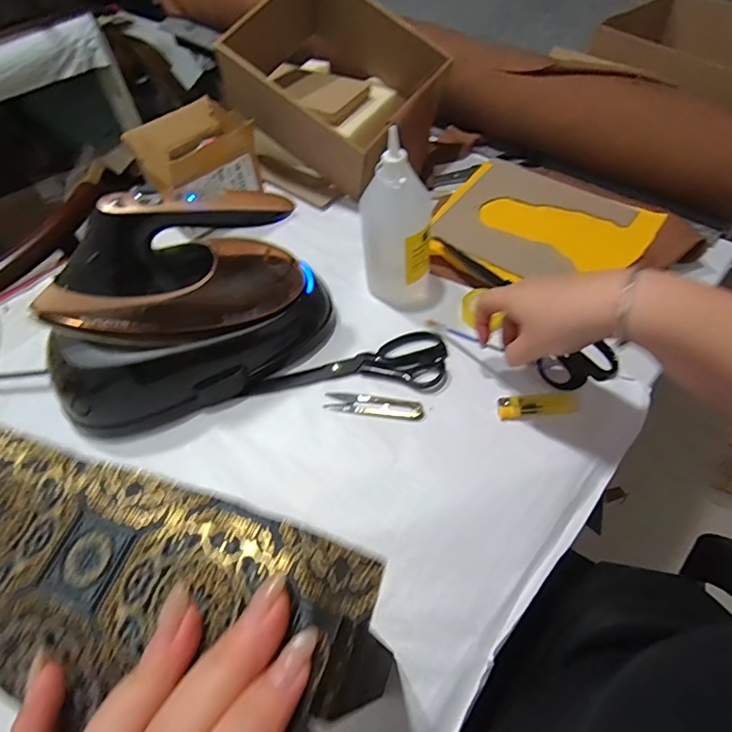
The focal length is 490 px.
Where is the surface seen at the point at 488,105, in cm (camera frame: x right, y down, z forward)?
(18.8, -39.9, 75.2)

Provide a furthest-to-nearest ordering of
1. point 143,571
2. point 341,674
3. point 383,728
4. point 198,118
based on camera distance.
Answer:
point 198,118
point 383,728
point 143,571
point 341,674

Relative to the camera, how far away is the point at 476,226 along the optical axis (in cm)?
65.3

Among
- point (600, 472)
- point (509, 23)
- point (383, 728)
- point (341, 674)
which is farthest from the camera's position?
point (509, 23)

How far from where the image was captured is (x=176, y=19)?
1.136 m

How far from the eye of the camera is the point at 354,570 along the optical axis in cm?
16.5

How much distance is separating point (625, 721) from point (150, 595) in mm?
383

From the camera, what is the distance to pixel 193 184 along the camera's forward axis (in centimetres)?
63.9

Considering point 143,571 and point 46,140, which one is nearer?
point 143,571

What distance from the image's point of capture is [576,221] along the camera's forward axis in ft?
2.056

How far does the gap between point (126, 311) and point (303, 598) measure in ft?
1.209

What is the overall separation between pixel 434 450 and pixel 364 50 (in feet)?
2.039

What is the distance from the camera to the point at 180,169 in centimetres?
64.6

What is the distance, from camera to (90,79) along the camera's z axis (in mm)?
1512

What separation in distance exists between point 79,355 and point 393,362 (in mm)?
308

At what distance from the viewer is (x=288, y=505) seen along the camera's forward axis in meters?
0.460

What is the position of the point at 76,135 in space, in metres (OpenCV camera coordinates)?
(-0.992, -0.789, 1.685)

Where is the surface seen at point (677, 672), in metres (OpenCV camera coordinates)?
(0.235, 0.231, 0.371)

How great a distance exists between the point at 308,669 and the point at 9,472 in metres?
0.150

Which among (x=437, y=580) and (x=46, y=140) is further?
(x=46, y=140)

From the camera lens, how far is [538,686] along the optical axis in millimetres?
397

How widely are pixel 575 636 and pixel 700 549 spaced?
240 mm

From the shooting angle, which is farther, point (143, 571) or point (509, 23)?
point (509, 23)
